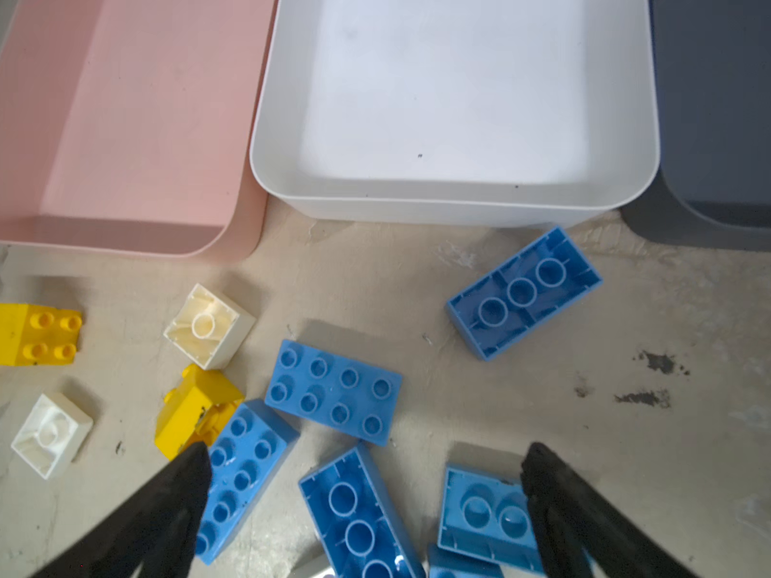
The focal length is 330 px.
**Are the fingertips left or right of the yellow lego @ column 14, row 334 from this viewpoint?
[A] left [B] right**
B

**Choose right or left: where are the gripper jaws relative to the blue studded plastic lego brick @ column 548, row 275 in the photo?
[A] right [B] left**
B

